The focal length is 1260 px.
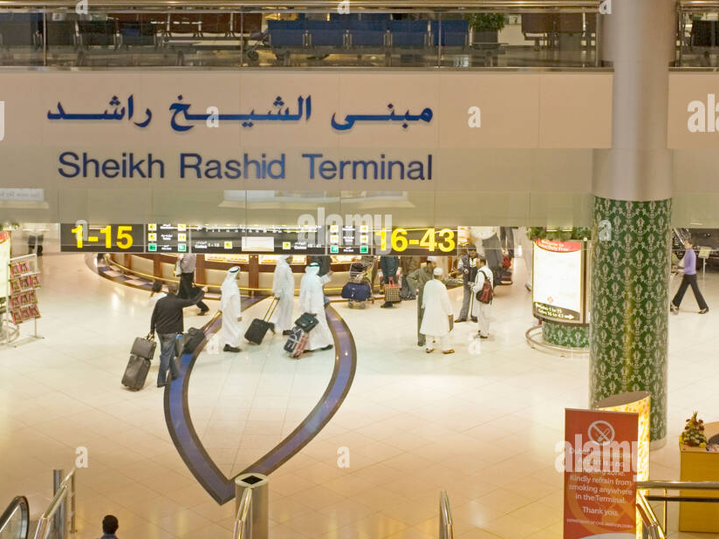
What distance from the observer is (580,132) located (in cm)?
1258

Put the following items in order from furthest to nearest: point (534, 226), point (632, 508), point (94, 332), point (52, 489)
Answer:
point (94, 332) → point (534, 226) → point (52, 489) → point (632, 508)

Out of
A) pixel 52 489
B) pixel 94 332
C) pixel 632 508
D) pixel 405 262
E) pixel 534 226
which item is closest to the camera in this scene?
pixel 632 508

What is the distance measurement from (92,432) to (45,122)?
127 inches

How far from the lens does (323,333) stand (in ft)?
54.8

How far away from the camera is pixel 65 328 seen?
17.5 meters

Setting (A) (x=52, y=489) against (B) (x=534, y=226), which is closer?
(A) (x=52, y=489)

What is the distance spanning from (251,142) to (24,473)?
398cm

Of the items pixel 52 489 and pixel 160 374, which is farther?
pixel 160 374

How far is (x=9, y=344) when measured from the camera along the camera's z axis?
649 inches

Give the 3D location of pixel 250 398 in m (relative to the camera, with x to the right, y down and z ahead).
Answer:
(-1.24, 1.47, 14.30)

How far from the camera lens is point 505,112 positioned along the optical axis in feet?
41.5

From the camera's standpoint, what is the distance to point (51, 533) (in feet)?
30.5

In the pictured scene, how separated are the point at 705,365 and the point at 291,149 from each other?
5950 mm

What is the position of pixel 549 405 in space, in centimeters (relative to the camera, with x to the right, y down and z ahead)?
(209, 151, 1388)

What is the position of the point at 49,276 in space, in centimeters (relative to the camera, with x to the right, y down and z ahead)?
(-536, 13, 2164)

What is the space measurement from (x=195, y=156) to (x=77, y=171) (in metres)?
1.31

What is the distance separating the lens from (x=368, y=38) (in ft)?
42.3

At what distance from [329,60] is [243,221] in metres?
2.10

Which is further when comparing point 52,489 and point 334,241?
point 334,241

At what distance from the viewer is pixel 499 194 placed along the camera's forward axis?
13.6 m

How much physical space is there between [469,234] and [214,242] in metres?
5.21

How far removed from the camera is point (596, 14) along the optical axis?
494 inches
